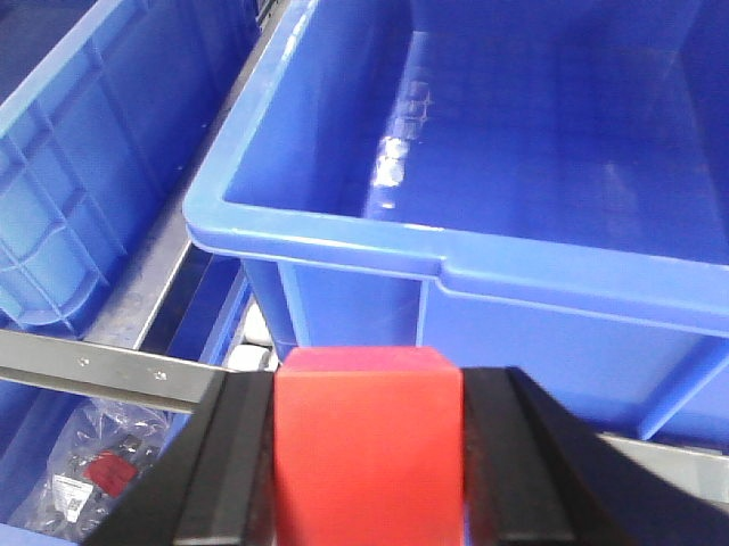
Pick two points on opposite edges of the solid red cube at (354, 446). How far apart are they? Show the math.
Actual span ≈ 3.3 cm
Opposite edges: (273, 446), (463, 446)
Span in the image = 463 - 273 = 190 px
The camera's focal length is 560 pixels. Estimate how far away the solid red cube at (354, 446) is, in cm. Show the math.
Distance from the camera = focal length × actual span / span in the image = 560 × 3.3 / 190 = 9.7 cm
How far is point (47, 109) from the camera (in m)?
0.320
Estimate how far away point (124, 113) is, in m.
0.399
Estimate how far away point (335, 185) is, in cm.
46.2
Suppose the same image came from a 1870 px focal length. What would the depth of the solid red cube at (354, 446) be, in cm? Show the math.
Distance from the camera = focal length × actual span / span in the image = 1870 × 3.3 / 190 = 32.5 cm
